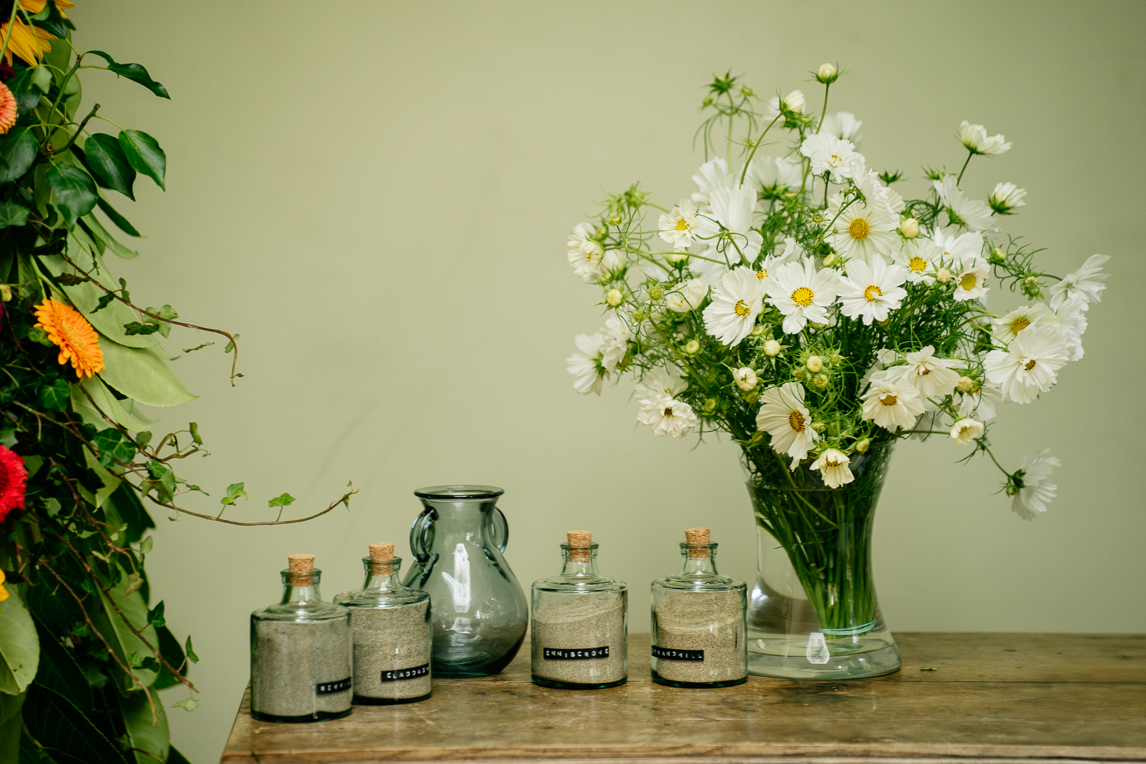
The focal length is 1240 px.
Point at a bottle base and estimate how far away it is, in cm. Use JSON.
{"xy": [575, 684], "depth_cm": 99.9}
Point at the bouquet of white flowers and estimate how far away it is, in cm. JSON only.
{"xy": [825, 321], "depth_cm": 91.8}
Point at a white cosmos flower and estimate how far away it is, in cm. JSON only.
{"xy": [1027, 363], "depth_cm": 93.0}
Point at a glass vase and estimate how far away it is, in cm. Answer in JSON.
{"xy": [817, 572], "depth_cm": 101.4}
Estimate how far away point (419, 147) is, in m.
1.342
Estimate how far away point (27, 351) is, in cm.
88.6
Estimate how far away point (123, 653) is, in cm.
92.6
